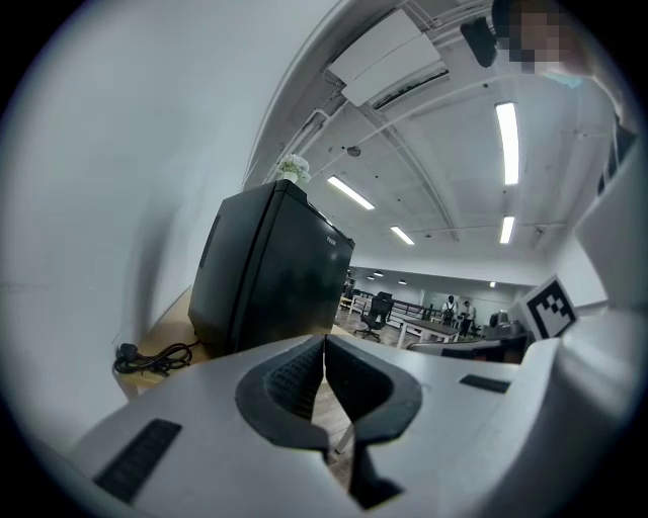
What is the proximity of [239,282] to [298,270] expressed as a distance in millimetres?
139

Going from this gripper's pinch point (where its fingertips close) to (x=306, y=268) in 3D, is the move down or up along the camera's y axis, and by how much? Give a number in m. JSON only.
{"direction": "up", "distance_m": 0.030}

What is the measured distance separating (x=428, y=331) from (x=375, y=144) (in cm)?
346.2

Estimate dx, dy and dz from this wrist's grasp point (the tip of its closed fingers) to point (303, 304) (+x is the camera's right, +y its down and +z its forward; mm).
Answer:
(-64, 69, 300)

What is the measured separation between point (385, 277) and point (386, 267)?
1.330 ft

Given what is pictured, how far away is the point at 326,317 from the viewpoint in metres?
0.538

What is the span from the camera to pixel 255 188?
1.196 ft

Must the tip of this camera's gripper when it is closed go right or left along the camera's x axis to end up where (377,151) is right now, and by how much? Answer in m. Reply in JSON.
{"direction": "right", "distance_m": 1.029}

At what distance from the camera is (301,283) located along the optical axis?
38.8 centimetres

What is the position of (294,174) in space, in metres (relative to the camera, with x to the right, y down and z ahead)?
(-0.125, -0.364, 0.595)

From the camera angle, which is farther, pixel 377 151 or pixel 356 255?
pixel 356 255

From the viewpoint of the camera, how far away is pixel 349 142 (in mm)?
2500

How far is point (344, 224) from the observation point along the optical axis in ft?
19.378

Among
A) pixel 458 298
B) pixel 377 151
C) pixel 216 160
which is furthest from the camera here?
pixel 458 298

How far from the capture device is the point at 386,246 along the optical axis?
5.494 metres

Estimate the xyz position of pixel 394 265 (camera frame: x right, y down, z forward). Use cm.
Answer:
(256.3, 21.0, 524.0)

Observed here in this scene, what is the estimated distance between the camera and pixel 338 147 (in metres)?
2.698

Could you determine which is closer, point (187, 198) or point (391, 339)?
point (187, 198)

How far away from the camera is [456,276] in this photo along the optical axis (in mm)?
4245

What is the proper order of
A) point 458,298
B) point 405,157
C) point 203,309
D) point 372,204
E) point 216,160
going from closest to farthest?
point 203,309, point 216,160, point 405,157, point 372,204, point 458,298

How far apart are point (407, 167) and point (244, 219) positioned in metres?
3.208

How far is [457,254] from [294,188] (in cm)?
620.9

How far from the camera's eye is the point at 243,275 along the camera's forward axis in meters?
0.284

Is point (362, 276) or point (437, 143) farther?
point (362, 276)

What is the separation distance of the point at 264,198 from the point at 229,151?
690mm

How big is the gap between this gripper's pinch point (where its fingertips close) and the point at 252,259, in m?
0.235

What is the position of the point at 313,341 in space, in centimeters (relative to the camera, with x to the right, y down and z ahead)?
(-0.7, 5.7, 10.0)
